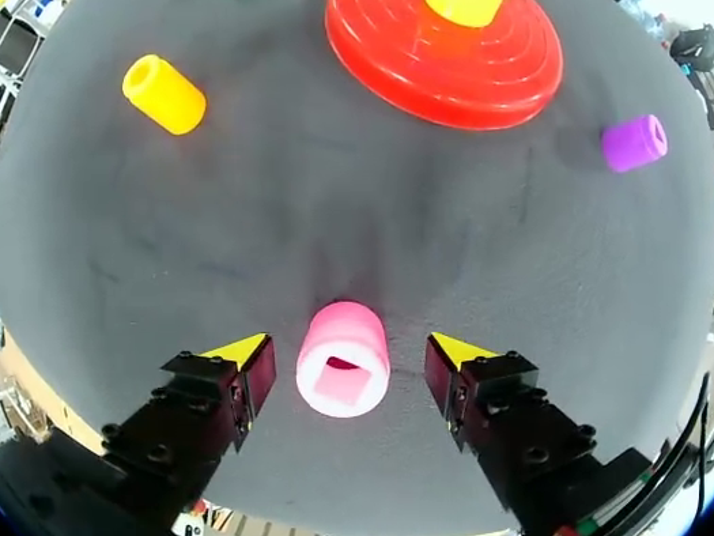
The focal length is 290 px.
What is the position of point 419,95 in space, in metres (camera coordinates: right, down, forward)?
(0.032, -0.088, 0.126)

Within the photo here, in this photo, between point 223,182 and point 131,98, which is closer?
point 131,98

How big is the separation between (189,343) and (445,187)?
177mm

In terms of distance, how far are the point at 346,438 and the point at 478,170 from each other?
181mm

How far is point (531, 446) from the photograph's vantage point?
48 millimetres

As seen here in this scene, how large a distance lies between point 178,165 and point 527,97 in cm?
21.1

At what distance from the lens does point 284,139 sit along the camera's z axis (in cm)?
14.4

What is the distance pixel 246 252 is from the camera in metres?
0.15

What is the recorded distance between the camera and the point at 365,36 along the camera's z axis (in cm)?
11.8

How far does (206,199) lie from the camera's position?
146mm

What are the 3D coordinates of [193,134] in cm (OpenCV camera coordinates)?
(-10.2, -8.0, 14.3)

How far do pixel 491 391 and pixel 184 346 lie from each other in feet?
0.55

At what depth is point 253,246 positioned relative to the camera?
14.9 cm

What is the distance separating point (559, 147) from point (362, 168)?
13.7 cm

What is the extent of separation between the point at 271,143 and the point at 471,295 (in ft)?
0.46

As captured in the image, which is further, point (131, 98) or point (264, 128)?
point (264, 128)

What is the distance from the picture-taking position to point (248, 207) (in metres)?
0.15

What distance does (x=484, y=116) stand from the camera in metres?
0.13

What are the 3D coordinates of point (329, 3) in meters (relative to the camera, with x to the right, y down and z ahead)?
(-0.017, -0.156, 0.116)

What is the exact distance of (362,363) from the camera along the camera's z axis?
9.8 centimetres
